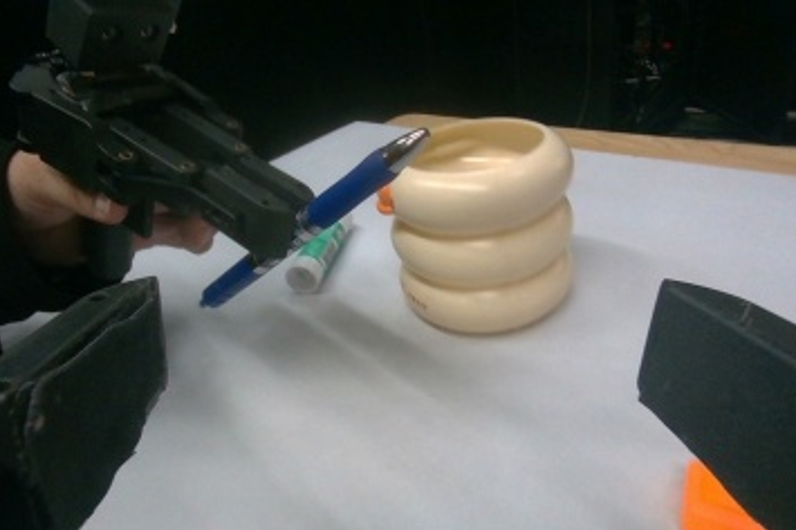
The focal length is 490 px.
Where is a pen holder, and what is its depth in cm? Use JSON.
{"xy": [476, 200], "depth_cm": 23.0}
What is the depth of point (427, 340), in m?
0.289
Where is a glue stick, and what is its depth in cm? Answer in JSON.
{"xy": [317, 254], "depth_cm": 36.2}
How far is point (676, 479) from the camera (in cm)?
18.9
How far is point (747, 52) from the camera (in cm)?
150.0
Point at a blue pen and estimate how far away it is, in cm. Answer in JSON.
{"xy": [386, 162], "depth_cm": 15.8}
